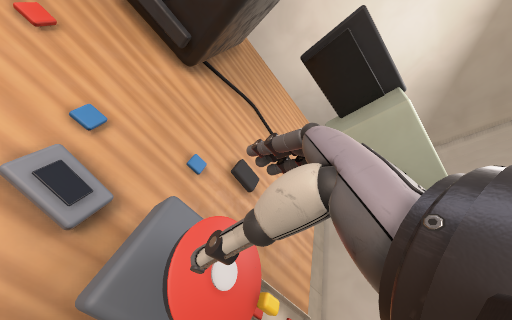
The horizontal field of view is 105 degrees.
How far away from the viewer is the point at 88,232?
1.121ft

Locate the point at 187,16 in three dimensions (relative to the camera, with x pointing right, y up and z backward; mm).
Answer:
(-197, 413, -572)

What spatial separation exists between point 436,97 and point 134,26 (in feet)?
8.524

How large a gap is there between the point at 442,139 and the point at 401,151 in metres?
1.394

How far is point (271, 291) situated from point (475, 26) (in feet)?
8.266

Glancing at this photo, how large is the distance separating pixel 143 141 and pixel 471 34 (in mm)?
2587

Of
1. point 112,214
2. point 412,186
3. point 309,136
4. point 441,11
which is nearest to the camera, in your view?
point 412,186

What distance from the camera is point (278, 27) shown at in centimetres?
201.8

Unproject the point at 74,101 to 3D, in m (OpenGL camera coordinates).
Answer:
(-0.370, 0.119, -0.405)

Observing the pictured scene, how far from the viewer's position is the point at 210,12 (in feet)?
1.802

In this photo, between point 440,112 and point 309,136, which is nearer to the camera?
point 309,136

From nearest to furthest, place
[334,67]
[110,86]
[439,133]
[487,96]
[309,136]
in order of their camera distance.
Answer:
[309,136], [110,86], [334,67], [487,96], [439,133]

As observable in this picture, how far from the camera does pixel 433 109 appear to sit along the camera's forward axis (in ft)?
6.783

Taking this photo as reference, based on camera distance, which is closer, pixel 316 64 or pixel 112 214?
pixel 112 214

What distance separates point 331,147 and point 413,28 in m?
2.417

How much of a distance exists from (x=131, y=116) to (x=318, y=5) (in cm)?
207.4

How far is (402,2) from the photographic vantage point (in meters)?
1.662

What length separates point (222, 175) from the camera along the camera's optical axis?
0.616 meters

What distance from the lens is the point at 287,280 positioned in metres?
0.639

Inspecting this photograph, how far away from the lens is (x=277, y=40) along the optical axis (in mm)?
2090

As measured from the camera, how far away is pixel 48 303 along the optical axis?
0.282 meters

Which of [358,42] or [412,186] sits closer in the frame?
[412,186]

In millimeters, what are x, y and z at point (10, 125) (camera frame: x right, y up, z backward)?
(-401, 56, -325)
